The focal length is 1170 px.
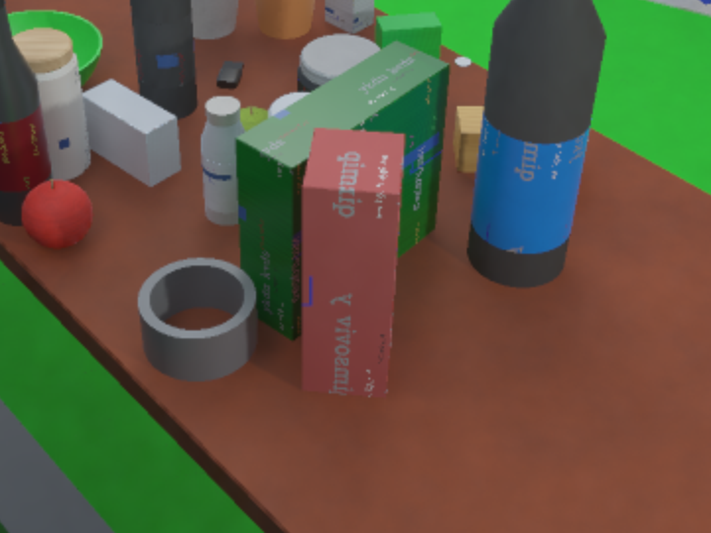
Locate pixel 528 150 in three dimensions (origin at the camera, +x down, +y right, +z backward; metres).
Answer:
(-0.093, 0.138, -0.928)

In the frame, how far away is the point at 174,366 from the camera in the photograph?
924 millimetres

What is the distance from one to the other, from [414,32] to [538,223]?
374 millimetres

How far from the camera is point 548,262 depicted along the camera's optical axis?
3.322ft

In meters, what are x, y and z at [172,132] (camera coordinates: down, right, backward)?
(-0.127, -0.174, -1.101)

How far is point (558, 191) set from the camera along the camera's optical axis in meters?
0.96

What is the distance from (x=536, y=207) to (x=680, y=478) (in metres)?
0.24

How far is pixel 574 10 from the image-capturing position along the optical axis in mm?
864

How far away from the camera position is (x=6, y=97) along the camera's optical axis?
977 millimetres

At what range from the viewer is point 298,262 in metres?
0.92

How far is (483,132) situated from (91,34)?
0.50m

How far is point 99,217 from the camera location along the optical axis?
3.544 feet

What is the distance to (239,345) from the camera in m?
0.93

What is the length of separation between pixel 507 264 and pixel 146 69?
0.42 m

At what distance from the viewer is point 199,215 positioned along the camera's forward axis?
1.09 m

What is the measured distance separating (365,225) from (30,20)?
62.7 centimetres

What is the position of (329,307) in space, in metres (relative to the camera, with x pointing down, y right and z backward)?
(0.030, -0.019, -0.865)
